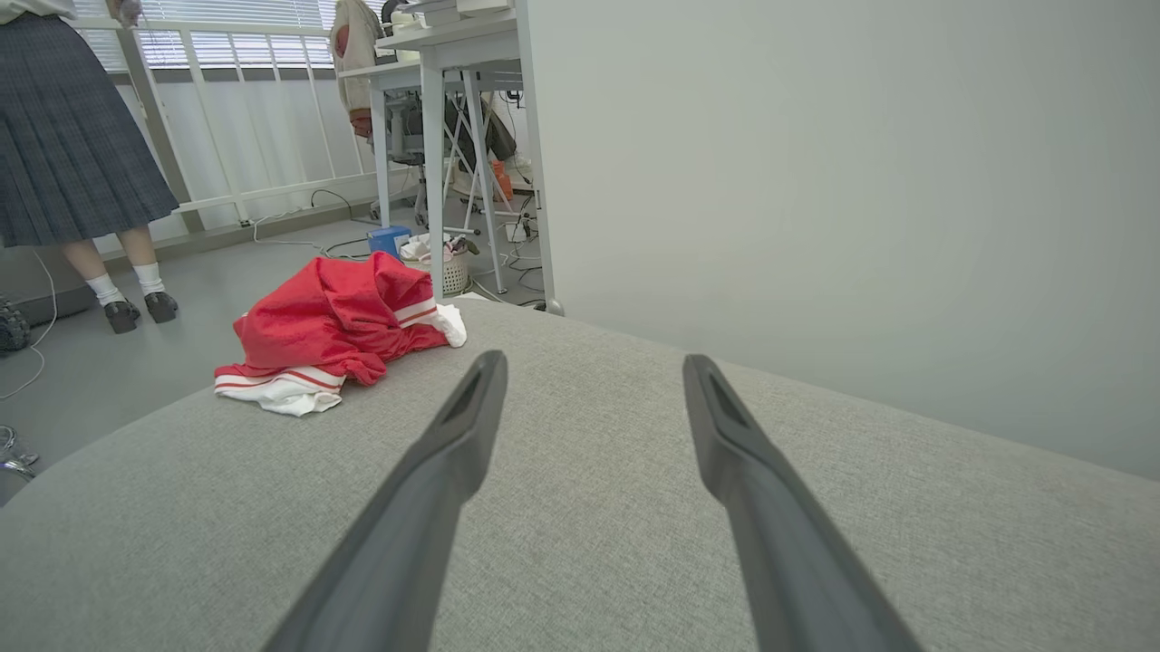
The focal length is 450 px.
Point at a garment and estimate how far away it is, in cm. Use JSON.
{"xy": [352, 313], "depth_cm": 38.2}
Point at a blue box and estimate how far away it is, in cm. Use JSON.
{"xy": [388, 238], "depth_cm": 172.6}
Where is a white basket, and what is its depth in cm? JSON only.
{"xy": [457, 279], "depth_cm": 158.8}
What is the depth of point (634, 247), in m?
0.705
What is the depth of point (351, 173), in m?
2.933
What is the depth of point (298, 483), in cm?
30.4
